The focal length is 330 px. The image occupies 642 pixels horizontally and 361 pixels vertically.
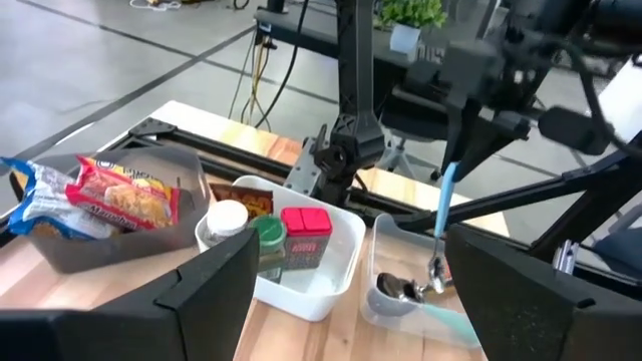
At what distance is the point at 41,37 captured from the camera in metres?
2.545

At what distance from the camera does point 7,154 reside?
159.9 cm

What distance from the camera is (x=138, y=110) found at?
209.8 cm

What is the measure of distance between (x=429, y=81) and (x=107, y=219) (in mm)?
397

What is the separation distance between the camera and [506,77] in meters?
0.264

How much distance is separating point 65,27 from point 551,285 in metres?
3.774

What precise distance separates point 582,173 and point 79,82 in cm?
276.8

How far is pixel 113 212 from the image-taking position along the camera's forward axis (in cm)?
38.2

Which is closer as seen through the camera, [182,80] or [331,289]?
[331,289]

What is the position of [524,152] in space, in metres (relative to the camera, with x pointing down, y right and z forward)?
(-0.269, 1.753, 2.824)

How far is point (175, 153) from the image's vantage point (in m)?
0.487

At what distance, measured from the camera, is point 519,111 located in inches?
11.25

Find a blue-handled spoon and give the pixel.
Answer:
(441, 215)

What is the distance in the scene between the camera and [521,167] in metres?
2.619

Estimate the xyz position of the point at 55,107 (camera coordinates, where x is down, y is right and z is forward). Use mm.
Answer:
(-460, -1626, 1949)

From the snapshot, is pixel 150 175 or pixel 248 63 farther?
pixel 248 63

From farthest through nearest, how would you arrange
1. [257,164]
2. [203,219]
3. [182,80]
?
[182,80] → [257,164] → [203,219]

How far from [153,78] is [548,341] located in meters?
2.847
